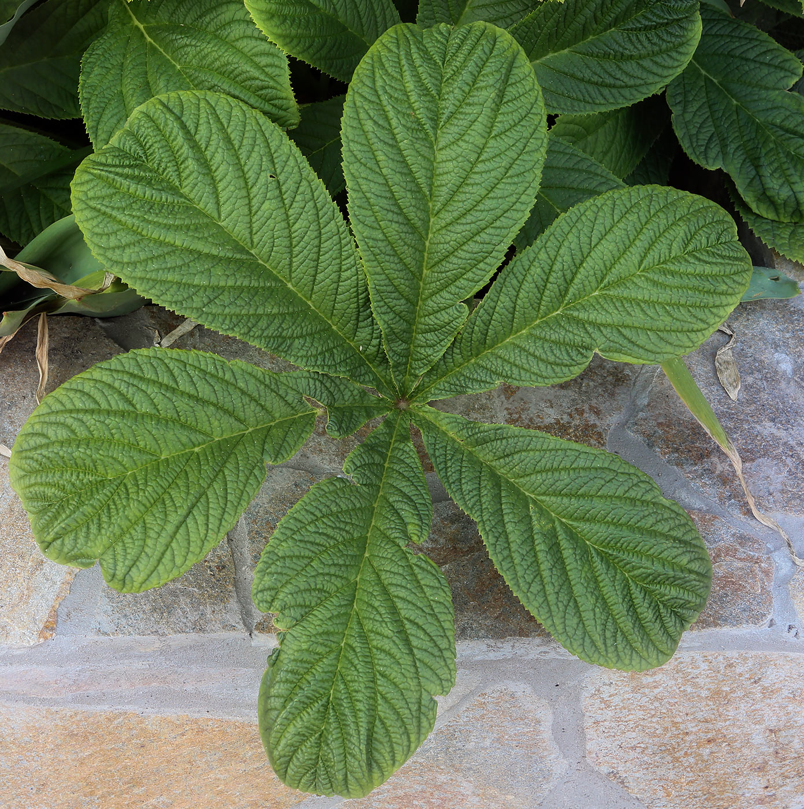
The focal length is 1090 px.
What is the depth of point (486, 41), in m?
0.640
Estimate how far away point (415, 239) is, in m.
0.664
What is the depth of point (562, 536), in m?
0.646
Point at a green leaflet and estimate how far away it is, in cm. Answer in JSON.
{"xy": [353, 625], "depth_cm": 62.8}
